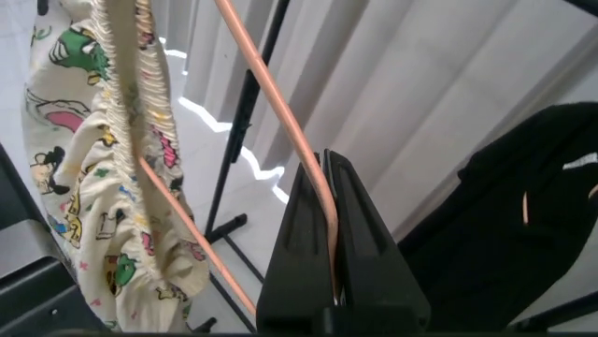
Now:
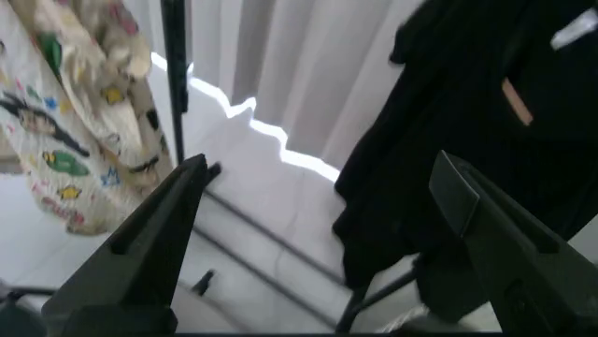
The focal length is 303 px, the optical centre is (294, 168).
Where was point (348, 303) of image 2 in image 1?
out of view
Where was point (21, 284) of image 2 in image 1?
hidden
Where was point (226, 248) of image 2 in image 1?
[232, 300]
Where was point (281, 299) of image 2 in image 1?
out of view
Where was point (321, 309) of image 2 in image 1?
out of view
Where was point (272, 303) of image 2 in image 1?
out of view
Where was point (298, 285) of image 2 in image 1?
out of view
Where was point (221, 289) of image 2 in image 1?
out of view
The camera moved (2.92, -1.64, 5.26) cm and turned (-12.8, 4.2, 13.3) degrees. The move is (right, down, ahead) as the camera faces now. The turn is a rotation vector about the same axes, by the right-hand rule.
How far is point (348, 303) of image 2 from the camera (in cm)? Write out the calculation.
In image 1: out of view, so can't triangulate
Depth: about 103.7 cm
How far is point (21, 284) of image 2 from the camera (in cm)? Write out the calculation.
In image 1: hidden, so can't triangulate
Depth: about 85.0 cm
